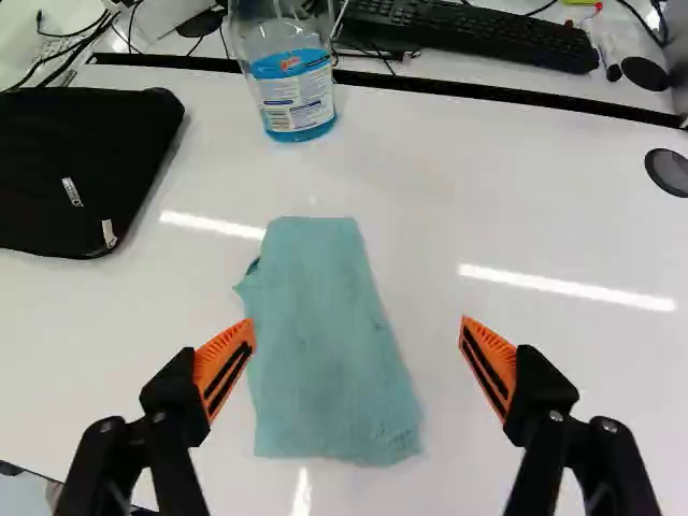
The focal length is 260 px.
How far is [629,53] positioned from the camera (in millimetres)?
447

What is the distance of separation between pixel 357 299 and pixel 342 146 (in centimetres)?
23.8

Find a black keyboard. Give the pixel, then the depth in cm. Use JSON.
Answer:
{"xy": [473, 31], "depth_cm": 41.8}

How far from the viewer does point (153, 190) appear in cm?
35.9

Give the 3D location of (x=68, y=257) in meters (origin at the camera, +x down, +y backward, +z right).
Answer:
(-0.012, -0.300, -0.344)

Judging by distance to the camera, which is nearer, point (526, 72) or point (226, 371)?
point (226, 371)

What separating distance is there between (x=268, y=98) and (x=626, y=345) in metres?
0.51

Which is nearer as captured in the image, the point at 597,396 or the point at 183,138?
the point at 597,396

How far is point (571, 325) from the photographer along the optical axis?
0.956 feet

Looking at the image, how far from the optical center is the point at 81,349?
0.882 ft

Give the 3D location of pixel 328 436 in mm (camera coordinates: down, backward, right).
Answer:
(159, -239, -24)

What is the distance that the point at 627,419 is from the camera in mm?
255

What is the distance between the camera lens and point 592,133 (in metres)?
0.39

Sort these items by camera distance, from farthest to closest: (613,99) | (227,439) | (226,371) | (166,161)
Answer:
(613,99), (166,161), (227,439), (226,371)

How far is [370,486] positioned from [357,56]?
1.977ft

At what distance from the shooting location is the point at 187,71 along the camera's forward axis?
442 mm

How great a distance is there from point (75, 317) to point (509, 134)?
2.036 ft

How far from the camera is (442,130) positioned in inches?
15.44
